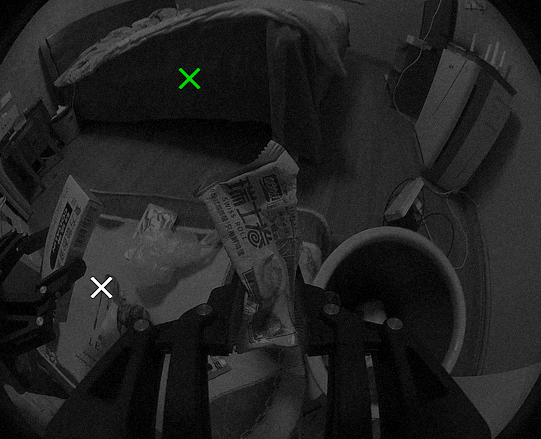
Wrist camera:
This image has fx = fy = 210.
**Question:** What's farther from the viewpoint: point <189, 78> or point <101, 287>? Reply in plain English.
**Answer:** In terms of distance to the camera, between point <189, 78> and point <101, 287> the larger belongs to point <189, 78>.

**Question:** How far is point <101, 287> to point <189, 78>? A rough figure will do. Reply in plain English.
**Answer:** In the real scene, point <101, 287> and point <189, 78> are separated by 65cm, point to point.

